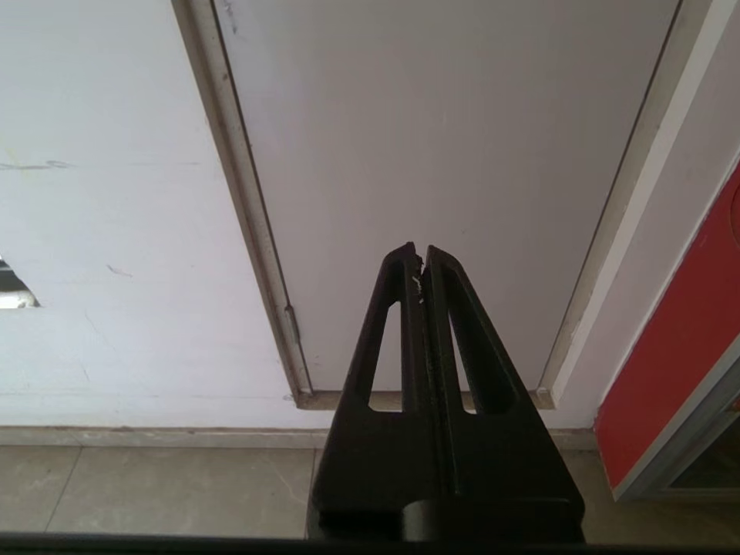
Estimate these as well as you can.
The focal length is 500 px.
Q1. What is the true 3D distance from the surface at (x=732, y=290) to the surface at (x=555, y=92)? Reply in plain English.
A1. About 346 millimetres.

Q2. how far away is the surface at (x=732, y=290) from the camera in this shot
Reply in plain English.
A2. It's roughly 646 millimetres from the lens.

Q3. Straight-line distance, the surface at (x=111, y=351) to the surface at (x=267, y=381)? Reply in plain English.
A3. 317 millimetres

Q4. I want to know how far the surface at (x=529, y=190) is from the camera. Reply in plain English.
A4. That's 735 millimetres.

